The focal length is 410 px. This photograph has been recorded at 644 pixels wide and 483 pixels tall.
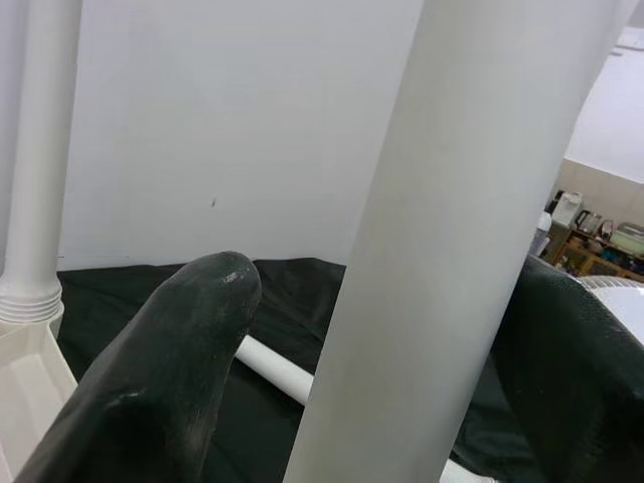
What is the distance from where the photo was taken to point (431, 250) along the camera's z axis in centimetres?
7.0

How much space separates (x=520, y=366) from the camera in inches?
3.12

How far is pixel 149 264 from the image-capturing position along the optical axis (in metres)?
0.594

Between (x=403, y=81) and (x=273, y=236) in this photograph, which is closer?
(x=403, y=81)

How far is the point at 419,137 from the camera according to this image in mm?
70

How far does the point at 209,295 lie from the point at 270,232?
68.6 cm

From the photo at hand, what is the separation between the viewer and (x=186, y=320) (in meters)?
0.068

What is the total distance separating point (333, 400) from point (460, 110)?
58 mm

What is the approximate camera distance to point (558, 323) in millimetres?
71

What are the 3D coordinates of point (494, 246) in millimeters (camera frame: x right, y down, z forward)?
(29, 0, 70)

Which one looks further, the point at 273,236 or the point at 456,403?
the point at 273,236

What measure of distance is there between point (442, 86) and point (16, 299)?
0.402 meters

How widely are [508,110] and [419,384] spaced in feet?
0.162

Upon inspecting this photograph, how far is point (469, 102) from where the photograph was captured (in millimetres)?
66

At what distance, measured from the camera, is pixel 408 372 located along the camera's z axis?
73 mm

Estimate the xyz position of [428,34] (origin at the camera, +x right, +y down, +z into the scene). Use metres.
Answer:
(0.018, -0.037, 0.071)

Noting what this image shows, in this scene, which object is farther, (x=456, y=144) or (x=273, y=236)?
(x=273, y=236)

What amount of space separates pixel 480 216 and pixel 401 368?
0.030 m

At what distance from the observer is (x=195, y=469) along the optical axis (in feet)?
0.236

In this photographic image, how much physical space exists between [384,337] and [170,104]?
1.745ft

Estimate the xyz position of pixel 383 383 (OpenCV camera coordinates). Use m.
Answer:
(0.011, 0.026, 0.075)
